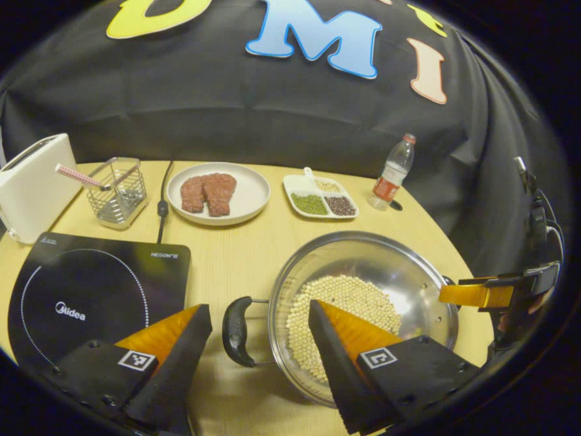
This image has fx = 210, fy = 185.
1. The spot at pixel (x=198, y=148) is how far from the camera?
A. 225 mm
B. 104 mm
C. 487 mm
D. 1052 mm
C
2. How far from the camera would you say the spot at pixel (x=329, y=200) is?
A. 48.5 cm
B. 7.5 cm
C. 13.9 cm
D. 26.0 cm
A
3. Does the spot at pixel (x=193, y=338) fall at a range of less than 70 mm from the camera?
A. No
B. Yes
A
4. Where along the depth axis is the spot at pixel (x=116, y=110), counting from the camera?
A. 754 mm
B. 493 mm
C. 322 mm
C
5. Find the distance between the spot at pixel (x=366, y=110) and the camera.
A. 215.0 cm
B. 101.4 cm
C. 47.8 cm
C
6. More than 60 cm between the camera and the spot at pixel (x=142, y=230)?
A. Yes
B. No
B
